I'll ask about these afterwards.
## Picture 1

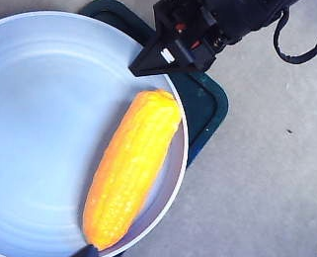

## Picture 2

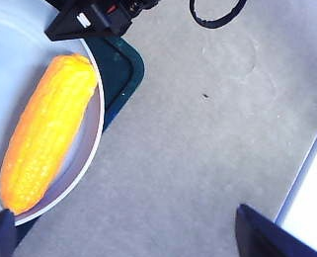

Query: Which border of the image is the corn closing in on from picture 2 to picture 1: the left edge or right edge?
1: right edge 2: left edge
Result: 1
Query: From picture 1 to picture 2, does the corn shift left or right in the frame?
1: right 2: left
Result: 2
